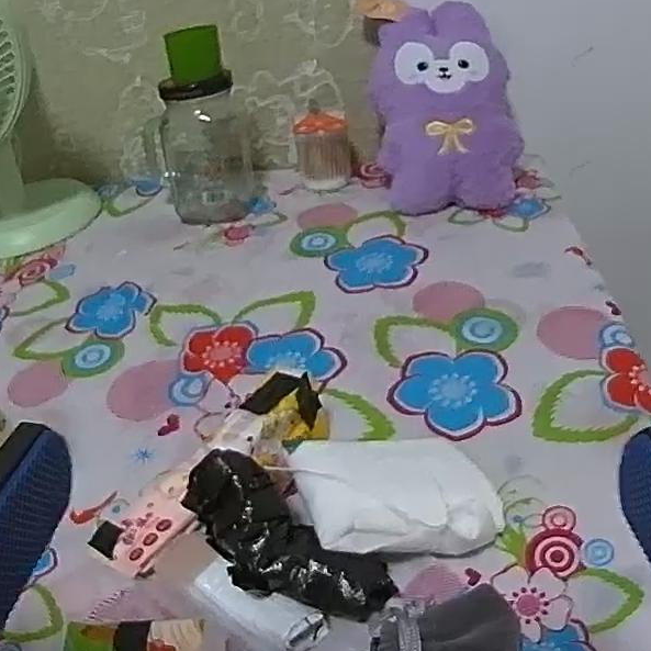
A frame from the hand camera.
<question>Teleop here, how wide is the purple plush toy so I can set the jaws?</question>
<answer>roughly 123 millimetres</answer>
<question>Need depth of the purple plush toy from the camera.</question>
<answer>roughly 616 millimetres</answer>
